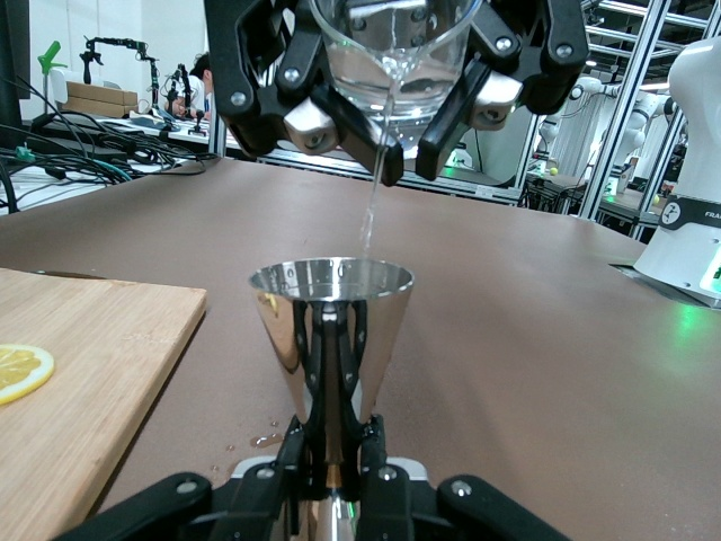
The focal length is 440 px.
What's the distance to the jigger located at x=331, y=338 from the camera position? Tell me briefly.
Estimated at 11.3 cm.
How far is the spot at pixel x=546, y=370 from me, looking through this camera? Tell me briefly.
38.8 cm or so.
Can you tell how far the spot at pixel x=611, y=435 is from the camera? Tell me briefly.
About 30.9 cm.
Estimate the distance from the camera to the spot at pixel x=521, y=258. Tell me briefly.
Roughly 76.6 cm from the viewpoint.
